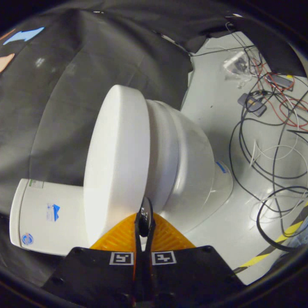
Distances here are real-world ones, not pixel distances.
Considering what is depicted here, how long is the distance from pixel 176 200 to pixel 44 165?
2.245 ft

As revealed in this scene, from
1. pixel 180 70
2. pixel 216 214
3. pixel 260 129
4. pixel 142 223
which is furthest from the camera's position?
pixel 180 70

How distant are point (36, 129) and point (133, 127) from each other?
2.062 feet

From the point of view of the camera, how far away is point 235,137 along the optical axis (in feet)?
1.51

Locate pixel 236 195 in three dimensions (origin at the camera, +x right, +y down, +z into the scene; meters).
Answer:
(0.283, 0.158, 0.401)

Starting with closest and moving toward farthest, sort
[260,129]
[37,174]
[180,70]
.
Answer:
[260,129]
[37,174]
[180,70]

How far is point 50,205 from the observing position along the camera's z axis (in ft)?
1.17

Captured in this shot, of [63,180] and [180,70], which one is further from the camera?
[180,70]

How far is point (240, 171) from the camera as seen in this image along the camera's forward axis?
41.6cm

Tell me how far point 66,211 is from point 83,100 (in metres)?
0.55

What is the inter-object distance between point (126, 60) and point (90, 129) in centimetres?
46.1

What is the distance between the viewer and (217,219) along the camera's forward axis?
41.7cm

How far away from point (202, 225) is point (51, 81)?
3.182 feet

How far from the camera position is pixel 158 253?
6.2 centimetres

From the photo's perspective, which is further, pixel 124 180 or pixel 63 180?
pixel 63 180

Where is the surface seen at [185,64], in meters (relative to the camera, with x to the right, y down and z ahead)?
(0.209, -0.657, 0.704)

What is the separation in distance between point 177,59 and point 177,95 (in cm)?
29.6

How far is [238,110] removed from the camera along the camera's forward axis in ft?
1.52

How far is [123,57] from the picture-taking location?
0.55 metres

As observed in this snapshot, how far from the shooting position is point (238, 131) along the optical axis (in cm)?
45.3

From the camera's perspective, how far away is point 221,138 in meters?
0.51

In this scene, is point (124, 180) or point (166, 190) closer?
point (124, 180)

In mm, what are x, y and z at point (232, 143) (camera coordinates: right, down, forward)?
(293, -49, 465)
